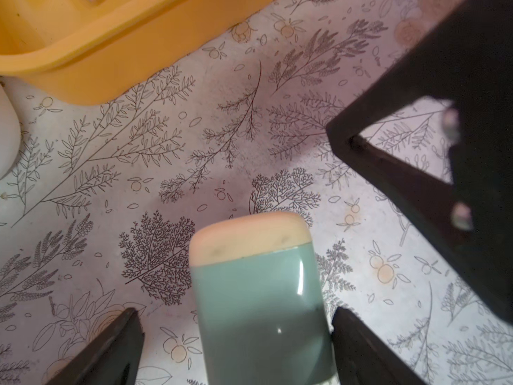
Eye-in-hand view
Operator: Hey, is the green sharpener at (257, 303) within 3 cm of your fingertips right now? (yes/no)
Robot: yes
